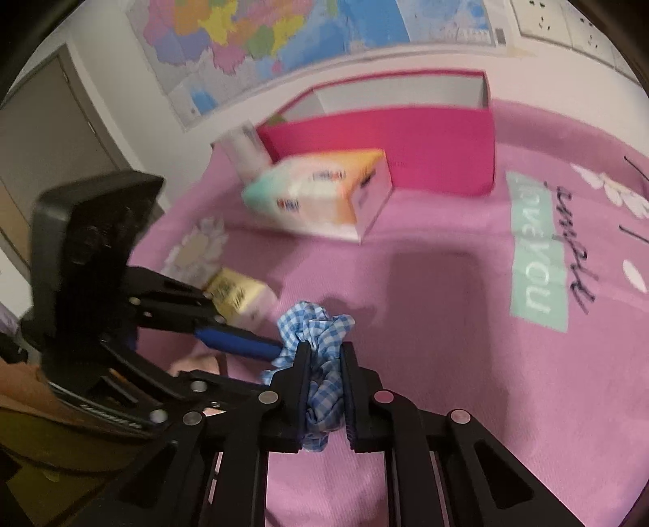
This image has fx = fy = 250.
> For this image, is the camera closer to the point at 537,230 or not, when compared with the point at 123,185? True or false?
false
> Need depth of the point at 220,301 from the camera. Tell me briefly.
Somewhere near 19.0 centimeters.
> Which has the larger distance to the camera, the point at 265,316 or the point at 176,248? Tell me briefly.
I think the point at 176,248.
